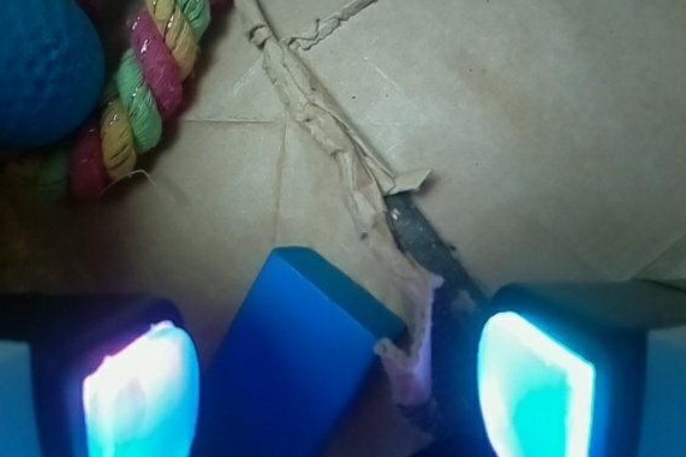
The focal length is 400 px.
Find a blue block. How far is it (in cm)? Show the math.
Location: (294, 358)
Edge pixels: (226, 336), (341, 416)
Size in the image = sqrt((341 - 226)**2 + (416 - 336)**2) = 140 px
True size ~ 3.2 cm
Distance from the camera = focal length * true size / size in the image = 400 * 3.2 / 140 = 9.1 cm
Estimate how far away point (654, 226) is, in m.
0.08
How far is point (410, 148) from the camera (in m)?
0.10
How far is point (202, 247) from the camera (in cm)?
11.2
